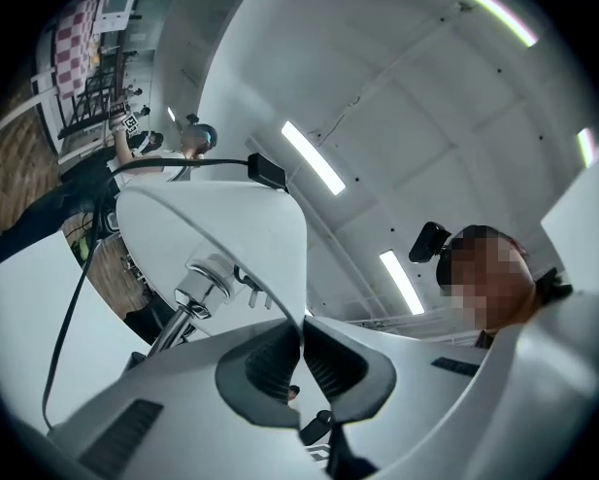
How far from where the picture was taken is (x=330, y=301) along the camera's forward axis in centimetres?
391.0

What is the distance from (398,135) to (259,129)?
2.828 m

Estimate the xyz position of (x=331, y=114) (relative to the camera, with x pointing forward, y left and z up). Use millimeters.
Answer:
(2031, -542, 2137)

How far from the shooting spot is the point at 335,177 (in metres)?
1.735

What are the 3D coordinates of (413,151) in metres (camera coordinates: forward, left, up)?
(1.695, -1.701, 1.346)

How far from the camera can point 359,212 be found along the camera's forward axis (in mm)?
2604

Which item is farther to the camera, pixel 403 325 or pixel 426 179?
pixel 403 325

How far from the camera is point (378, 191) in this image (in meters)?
2.271

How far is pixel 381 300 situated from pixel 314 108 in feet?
13.793

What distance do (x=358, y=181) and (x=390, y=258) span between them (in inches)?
56.12

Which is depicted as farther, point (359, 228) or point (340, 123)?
point (359, 228)

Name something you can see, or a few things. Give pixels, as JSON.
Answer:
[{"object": "black cord", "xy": [182, 163]}, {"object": "silver bulb socket", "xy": [205, 280]}, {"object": "shade", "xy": [220, 227]}]

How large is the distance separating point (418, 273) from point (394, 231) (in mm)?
992

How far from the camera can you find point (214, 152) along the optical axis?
2.687 m

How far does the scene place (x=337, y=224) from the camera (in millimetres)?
2965

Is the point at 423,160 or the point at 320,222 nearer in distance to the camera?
the point at 423,160

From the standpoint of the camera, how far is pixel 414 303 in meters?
1.766

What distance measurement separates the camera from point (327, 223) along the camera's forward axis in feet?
10.071
